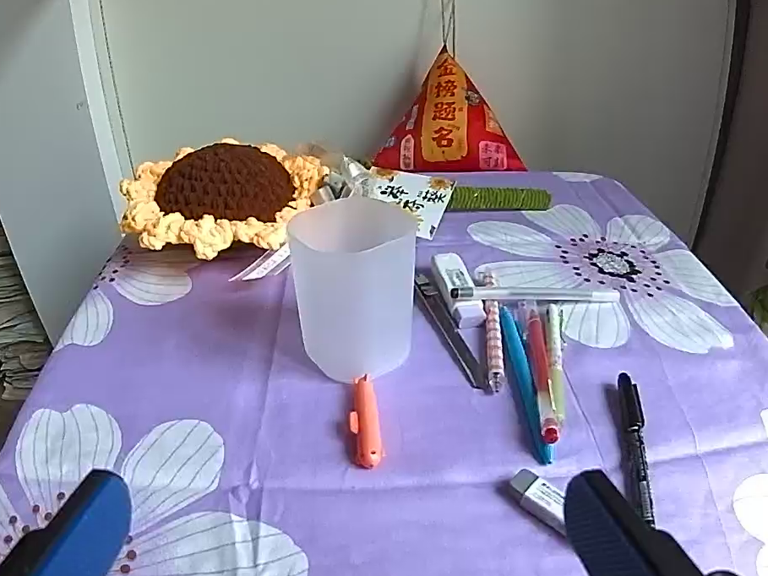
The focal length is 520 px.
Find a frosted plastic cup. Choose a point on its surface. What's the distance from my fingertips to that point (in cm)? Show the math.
Where the fingertips would meet: at (352, 461), depth ≈ 13.1 cm
Frosted plastic cup: at (352, 276), depth ≈ 28.4 cm
Forward = object depth − fingertip depth = 28.4 − 13.1 = 15.3 cm
Right of the fingertips ≈ 0.0 cm
Down from the fingertips ≈ -6.2 cm
Total distance = √(forward² + right² + down²) = √(15.3² + 0.0² + (-6.2)²) = 16.5 cm
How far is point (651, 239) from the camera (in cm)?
46.1
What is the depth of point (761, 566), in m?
0.192
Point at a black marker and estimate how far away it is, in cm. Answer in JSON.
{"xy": [634, 421], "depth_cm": 27.5}
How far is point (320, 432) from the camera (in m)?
0.296
